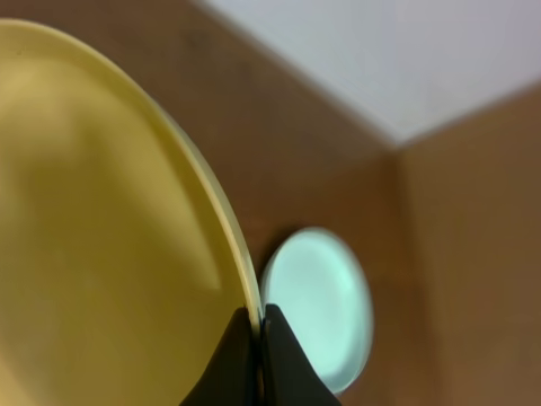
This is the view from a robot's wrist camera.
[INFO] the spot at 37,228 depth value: 128mm
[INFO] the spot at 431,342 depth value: 682mm
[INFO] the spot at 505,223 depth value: 665mm
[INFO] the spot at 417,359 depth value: 630mm
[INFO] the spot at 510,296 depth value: 626mm
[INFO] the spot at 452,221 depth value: 728mm
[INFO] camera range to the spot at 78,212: 123mm
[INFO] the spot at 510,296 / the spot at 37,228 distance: 707mm
